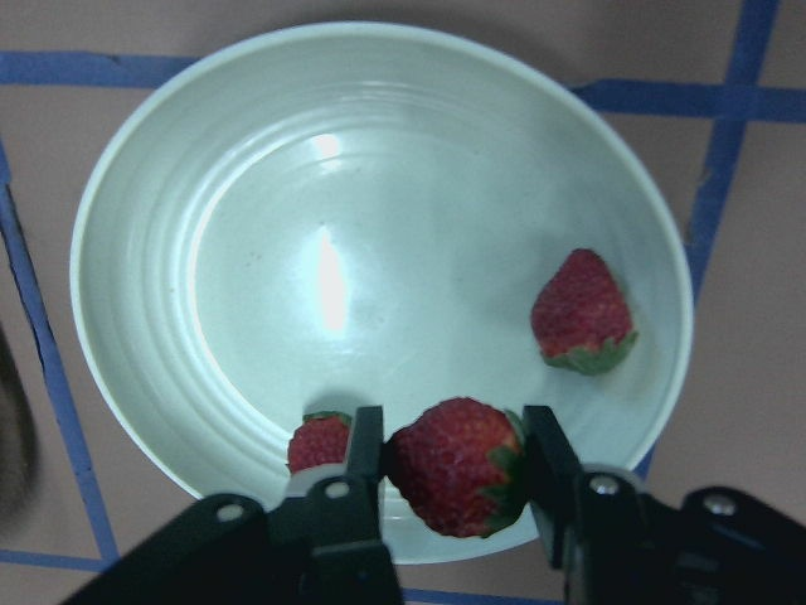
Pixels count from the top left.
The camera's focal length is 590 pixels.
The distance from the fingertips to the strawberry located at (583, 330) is 5 cm.
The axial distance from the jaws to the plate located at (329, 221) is 4 cm.
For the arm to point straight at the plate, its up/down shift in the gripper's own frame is 6 cm up.
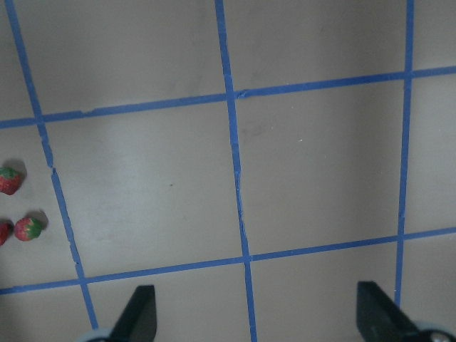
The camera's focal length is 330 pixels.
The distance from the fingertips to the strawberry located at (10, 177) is 38 cm.
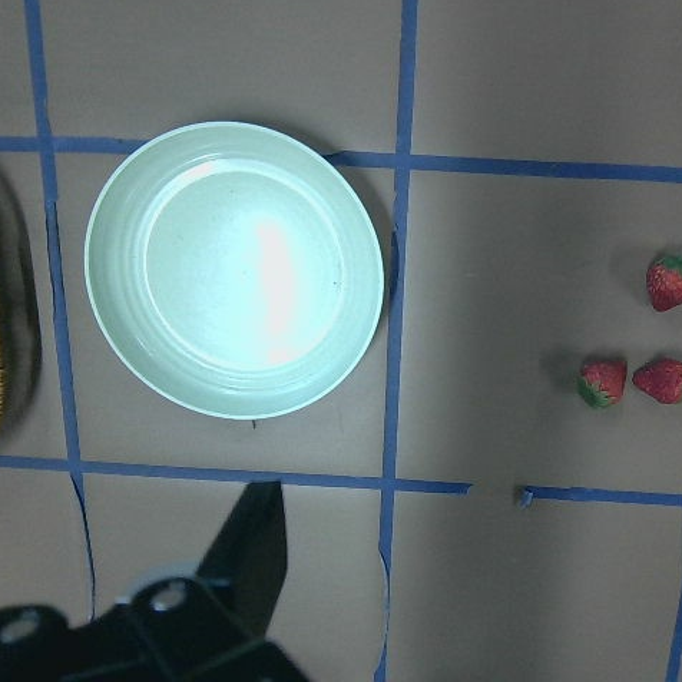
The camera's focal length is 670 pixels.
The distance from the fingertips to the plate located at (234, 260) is 34 cm.
